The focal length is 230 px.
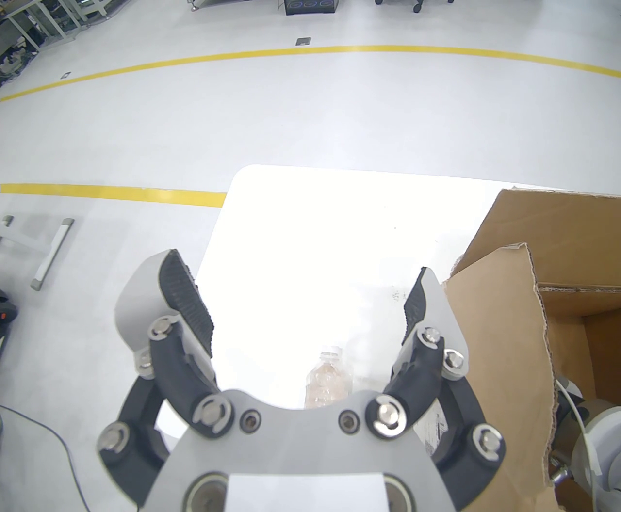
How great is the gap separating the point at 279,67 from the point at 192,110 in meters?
0.730

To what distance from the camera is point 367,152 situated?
1296mm

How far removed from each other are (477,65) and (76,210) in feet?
9.467

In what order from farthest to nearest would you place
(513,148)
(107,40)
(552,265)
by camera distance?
(107,40) > (513,148) > (552,265)

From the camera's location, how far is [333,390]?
1.205 feet

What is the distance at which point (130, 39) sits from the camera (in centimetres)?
227.7

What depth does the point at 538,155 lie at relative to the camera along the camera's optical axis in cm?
115.7

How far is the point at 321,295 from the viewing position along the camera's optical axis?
1.443 ft

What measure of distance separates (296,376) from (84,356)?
1323mm

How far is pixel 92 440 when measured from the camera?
3.096 feet

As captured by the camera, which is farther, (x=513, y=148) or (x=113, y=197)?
(x=113, y=197)

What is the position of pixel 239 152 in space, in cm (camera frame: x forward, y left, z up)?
(143.0, 39.3, 65.8)

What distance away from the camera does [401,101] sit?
140.5 cm

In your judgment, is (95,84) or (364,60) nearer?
(364,60)

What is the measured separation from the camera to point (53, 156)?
172.7cm

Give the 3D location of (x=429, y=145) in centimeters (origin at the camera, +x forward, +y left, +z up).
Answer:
(126.2, -70.9, 62.7)

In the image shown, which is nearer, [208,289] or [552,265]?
[552,265]

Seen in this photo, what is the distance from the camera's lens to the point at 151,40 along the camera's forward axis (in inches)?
85.91

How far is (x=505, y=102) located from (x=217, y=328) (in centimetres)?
198.4

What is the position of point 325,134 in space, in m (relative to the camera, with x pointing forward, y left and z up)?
(1.386, -0.141, 0.746)

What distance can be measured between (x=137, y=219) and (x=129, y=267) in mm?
304

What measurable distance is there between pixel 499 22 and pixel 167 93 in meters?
2.765

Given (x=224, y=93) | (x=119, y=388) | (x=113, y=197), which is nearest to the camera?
(x=119, y=388)
